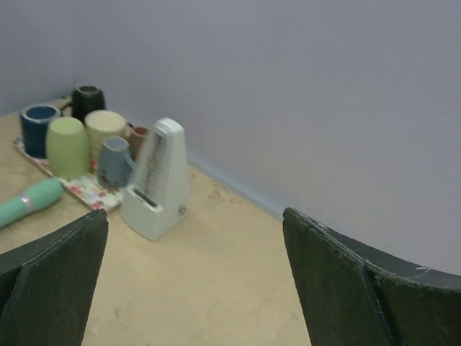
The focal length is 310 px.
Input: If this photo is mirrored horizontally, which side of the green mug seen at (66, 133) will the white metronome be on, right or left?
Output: left
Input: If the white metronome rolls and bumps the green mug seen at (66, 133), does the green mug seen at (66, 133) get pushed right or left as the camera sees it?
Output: left
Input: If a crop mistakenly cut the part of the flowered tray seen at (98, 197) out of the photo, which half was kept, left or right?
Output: right
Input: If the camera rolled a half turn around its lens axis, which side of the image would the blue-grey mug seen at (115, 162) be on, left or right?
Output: right
